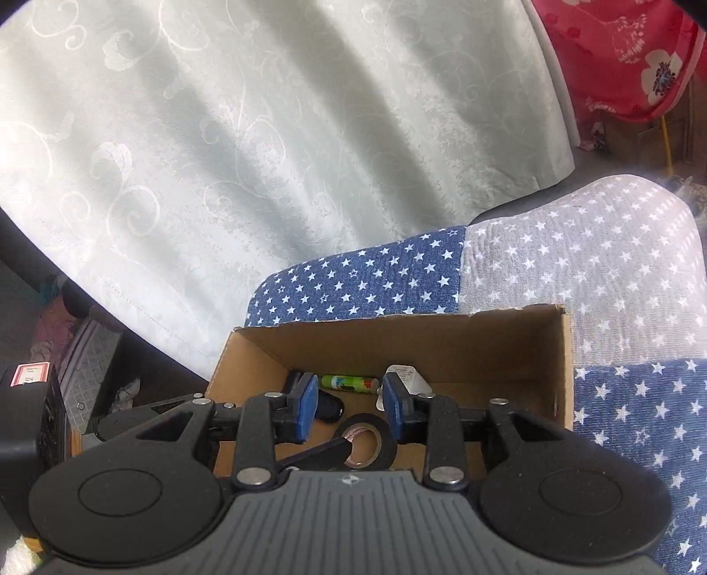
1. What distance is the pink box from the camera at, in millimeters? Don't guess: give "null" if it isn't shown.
null
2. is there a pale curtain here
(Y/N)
Y
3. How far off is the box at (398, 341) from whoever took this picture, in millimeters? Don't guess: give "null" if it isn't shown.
about 250mm
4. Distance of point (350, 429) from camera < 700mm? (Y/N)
Y
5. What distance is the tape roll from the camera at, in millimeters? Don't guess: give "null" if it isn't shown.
about 268mm
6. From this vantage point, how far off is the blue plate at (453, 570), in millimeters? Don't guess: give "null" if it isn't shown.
null
